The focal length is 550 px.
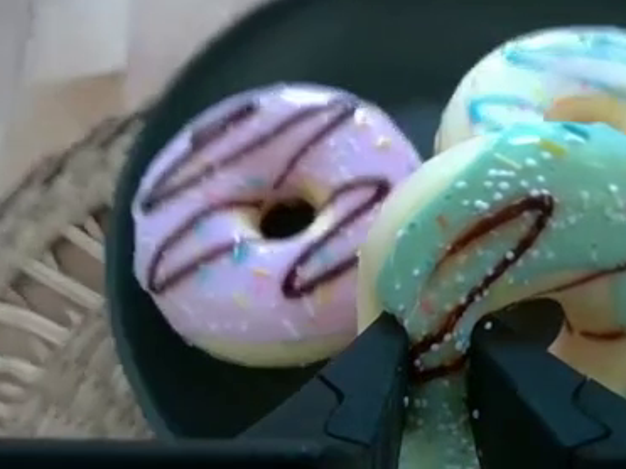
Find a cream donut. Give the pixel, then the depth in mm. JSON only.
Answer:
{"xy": [603, 76], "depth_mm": 145}

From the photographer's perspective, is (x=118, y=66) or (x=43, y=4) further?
(x=43, y=4)

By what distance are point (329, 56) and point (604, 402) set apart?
16.2 cm

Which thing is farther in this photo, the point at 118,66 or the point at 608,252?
the point at 118,66

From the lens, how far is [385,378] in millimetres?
73

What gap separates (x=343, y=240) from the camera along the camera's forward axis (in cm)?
13.8

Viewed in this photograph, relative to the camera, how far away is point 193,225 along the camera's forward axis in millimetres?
148

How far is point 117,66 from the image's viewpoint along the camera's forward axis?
243mm

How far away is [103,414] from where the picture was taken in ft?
0.558

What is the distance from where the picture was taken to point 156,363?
14.6 centimetres

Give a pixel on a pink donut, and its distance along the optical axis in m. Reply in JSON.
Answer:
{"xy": [270, 221], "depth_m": 0.159}

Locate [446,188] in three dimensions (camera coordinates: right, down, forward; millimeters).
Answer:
(24, -8, 95)

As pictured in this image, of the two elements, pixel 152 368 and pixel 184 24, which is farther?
pixel 184 24

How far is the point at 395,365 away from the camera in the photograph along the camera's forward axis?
77 millimetres

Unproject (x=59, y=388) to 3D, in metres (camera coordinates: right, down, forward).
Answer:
(-0.076, 0.047, 0.177)

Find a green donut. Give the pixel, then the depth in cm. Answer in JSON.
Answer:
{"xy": [582, 253], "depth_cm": 9.1}

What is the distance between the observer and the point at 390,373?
2.92 inches

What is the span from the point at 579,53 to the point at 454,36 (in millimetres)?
53

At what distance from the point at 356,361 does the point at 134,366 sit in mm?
82

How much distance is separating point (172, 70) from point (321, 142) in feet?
0.359
